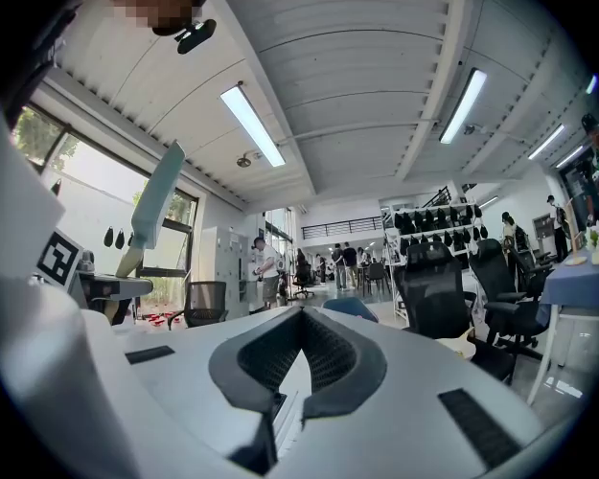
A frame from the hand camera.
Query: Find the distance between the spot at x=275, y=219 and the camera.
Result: 491.7 centimeters
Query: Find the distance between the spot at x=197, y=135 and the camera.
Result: 156.4 centimeters
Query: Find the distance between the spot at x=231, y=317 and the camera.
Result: 225.1 centimeters
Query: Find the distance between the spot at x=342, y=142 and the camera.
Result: 197.3 centimeters
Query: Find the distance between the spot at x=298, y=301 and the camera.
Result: 374.5 centimeters
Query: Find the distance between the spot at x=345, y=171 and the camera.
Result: 268.7 centimeters
